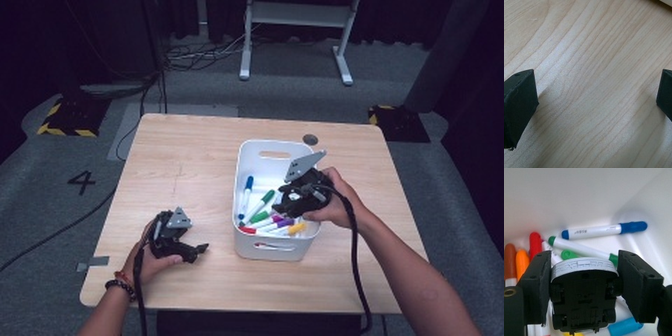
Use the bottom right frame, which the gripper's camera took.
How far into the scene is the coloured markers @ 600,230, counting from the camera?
About 24.2 centimetres.
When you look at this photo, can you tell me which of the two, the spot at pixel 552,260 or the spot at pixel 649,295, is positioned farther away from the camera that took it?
The spot at pixel 552,260.
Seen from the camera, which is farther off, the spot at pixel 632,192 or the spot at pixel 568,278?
The spot at pixel 632,192.
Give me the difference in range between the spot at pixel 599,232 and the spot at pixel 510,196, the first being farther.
About 9.7 centimetres.
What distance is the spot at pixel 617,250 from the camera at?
About 25.2 centimetres.
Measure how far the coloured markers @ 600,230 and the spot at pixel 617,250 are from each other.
About 4.0 centimetres.
